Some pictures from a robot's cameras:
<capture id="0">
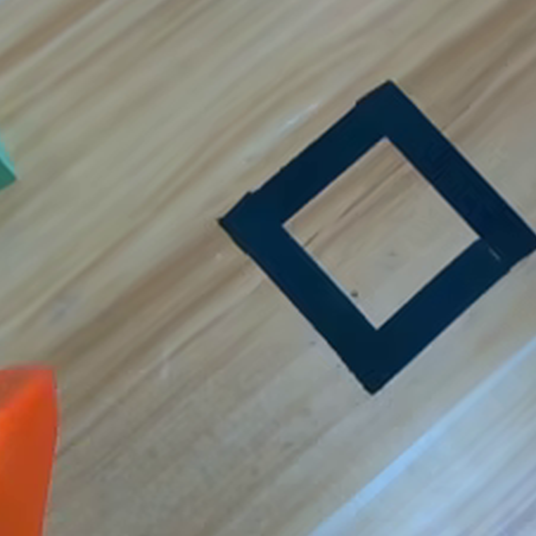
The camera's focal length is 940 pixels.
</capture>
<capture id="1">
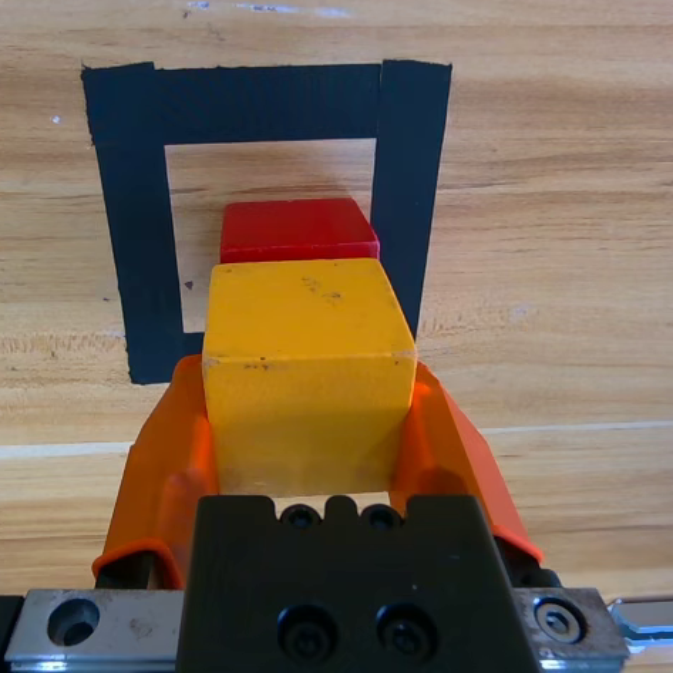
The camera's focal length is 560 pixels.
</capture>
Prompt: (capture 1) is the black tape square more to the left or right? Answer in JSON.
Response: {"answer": "left"}

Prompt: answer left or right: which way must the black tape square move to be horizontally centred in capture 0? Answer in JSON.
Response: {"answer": "left"}

